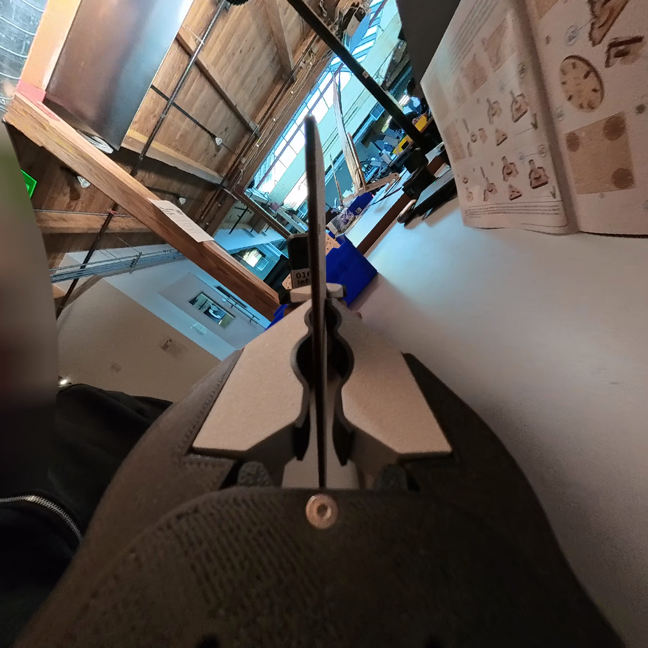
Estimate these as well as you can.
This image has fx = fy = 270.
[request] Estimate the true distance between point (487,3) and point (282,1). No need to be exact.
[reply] 5.8 metres
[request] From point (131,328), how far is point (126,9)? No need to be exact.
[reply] 3.6 metres
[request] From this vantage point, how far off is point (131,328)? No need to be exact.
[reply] 4.1 metres
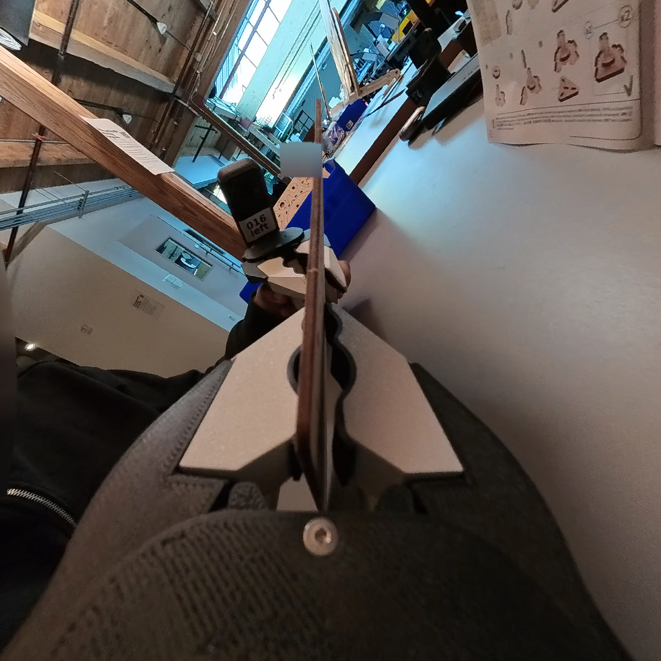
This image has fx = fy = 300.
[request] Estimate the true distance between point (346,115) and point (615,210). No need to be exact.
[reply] 2.1 metres
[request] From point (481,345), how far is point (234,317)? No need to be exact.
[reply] 4.9 metres
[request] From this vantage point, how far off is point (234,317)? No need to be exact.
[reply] 4.8 metres
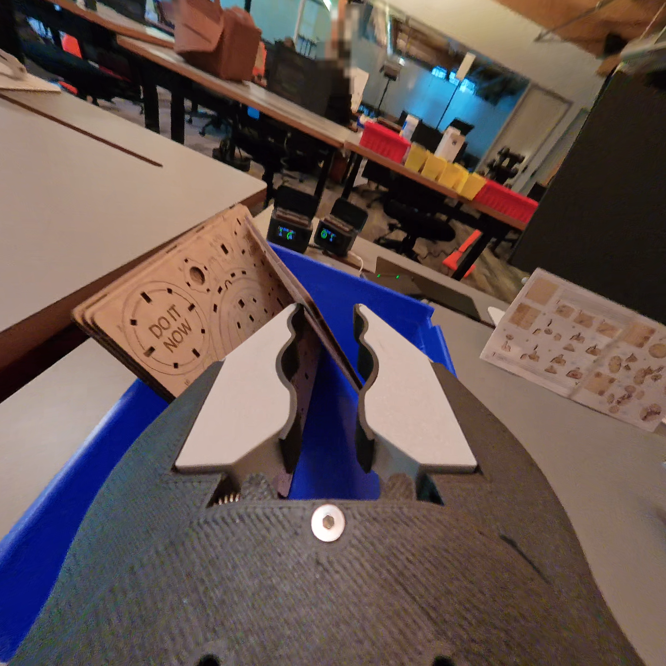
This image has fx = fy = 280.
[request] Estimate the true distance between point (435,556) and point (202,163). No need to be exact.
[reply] 0.7 metres
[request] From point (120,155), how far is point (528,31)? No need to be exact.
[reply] 7.5 metres
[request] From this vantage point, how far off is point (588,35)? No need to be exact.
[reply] 4.6 metres
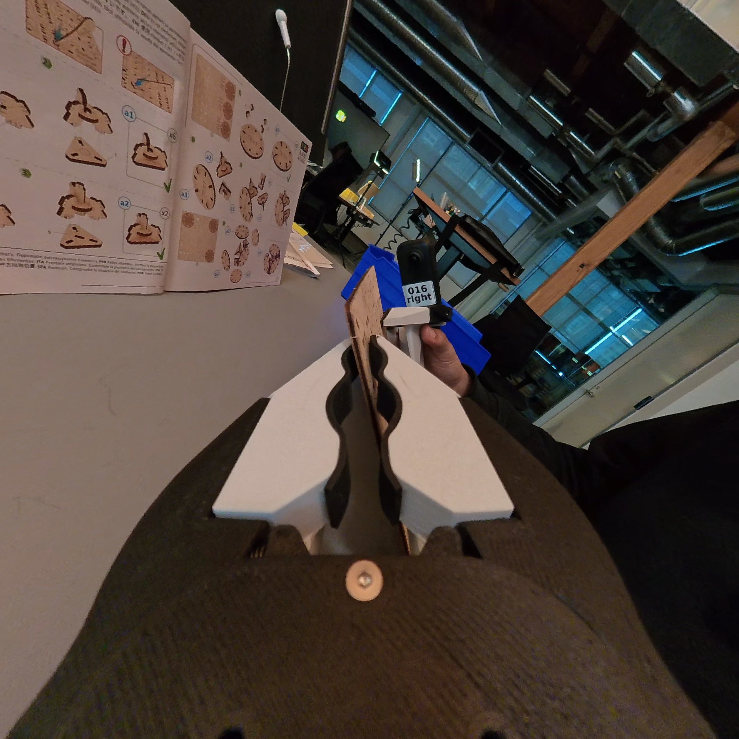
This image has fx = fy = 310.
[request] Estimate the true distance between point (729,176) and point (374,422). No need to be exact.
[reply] 3.3 metres
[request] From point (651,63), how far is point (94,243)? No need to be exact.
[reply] 3.4 metres
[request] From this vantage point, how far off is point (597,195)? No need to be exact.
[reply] 3.8 metres
